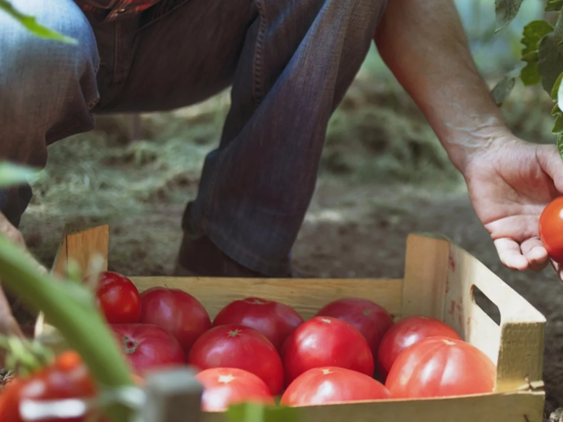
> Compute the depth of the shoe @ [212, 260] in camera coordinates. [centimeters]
137.6 cm
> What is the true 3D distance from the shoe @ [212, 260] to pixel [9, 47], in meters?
0.442 m
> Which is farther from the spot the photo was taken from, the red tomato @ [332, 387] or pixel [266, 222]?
Pixel [266, 222]
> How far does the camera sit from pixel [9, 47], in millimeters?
1027 mm
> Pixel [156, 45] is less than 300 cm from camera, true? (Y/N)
Y
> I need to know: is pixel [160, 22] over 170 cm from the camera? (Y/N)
N
